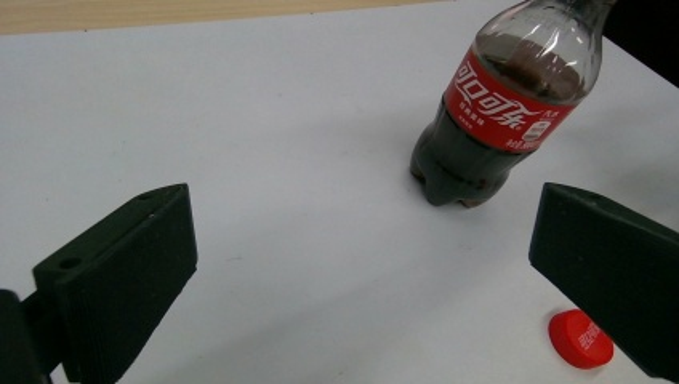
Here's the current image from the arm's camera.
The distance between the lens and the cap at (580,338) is 19.0 centimetres.
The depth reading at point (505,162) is 19.8 centimetres.
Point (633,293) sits 6.9 centimetres from the camera.
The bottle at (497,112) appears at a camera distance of 17.3 centimetres.
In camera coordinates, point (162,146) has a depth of 22.5 centimetres.
